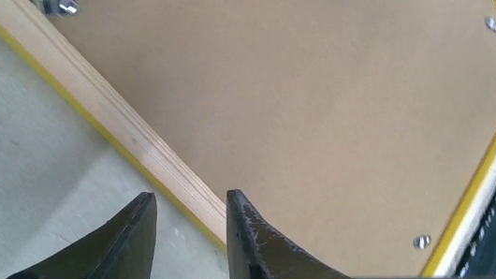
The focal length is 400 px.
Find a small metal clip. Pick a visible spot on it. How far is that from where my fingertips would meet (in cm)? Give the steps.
Where the fingertips would meet: pixel (191, 199), depth ≈ 14.8 cm
Small metal clip: pixel (53, 6), depth ≈ 17.3 cm
Forward = object depth - fingertip depth = 17.3 - 14.8 = 2.5 cm
Right of the fingertips ≈ -6.1 cm
Down from the fingertips ≈ -7.9 cm
Distance = √(forward² + right² + down²) = √(2.5² + (-6.1)² + (-7.9)²) = 10.3 cm
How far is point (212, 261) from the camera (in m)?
0.229
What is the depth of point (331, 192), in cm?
26.4
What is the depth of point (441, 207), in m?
0.336
